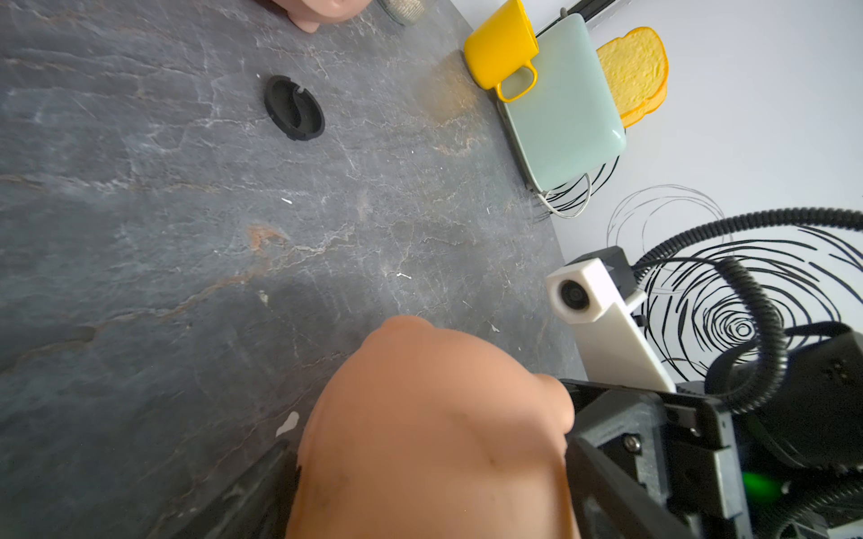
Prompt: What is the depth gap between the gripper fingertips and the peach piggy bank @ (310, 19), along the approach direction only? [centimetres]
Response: The gripper's remaining advance to be level with the peach piggy bank @ (310, 19) is 17.7 centimetres.

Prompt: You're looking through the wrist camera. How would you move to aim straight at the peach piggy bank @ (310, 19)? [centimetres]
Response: Relative to where the gripper currently aims, the peach piggy bank @ (310, 19) lies 7.5 centimetres to the left and 13.6 centimetres up.

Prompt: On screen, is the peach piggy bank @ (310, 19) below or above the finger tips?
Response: The peach piggy bank @ (310, 19) appears above the finger tips in the picture.

